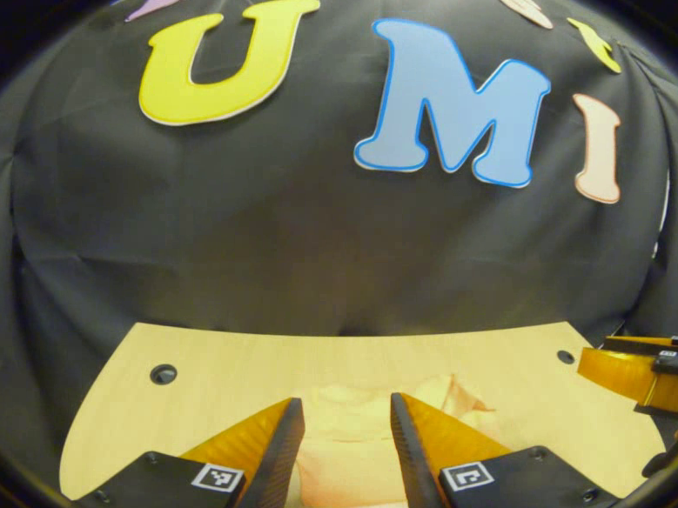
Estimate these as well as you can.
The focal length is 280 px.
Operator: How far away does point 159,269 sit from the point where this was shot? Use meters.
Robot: About 0.456 m from the camera.
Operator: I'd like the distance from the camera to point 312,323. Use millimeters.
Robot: I'd estimate 534 mm.
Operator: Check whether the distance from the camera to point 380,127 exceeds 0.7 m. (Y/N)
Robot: N.
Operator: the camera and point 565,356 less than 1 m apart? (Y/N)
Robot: Y.
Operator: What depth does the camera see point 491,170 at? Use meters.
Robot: Roughly 0.431 m.
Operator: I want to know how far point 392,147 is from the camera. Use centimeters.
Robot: Maybe 40.9 cm.
